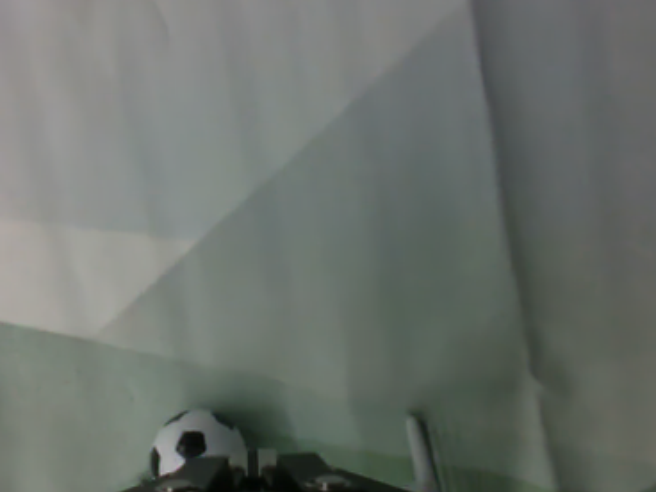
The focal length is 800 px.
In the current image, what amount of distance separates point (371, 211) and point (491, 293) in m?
0.053

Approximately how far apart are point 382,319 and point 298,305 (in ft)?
0.103

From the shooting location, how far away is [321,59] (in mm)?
283

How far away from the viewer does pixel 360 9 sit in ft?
0.919

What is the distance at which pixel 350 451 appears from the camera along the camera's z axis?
0.310 meters

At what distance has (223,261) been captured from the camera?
297 millimetres

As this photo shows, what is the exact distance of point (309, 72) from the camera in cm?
28.4

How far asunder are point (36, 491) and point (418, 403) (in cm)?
15.4

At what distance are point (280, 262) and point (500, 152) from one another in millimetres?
87

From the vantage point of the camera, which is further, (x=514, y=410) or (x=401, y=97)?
(x=514, y=410)

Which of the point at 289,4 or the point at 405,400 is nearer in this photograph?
the point at 289,4

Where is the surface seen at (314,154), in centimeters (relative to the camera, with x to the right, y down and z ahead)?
(-0.5, -3.3, 28.9)

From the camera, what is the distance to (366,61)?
0.929 ft

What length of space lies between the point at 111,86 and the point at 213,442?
5.23 inches

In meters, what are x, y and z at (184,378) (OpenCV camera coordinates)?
(-0.055, 0.051, 0.305)

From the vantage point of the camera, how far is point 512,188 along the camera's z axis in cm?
29.2

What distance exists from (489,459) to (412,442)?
0.096 ft

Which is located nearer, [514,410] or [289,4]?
[289,4]

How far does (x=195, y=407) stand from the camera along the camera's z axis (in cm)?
30.7

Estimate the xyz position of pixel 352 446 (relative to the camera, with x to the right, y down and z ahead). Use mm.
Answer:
(9, 77, 309)

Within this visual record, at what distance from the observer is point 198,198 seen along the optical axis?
0.293 meters
